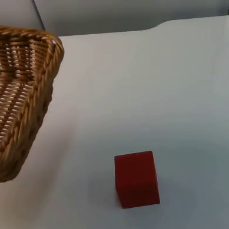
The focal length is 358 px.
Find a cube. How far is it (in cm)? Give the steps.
Position in the image: (137, 180)
Edges: (132, 153), (139, 206)
Apparent size = sqrt((139 - 132)^2 + (206 - 153)^2) = 53 px
Physical size: about 6.7 cm
Depth = focal length * physical size / apparent size = 358 * 6.7 / 53 = 45.3 cm
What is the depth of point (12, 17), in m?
0.80
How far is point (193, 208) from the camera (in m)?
0.45
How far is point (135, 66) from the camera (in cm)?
66.3
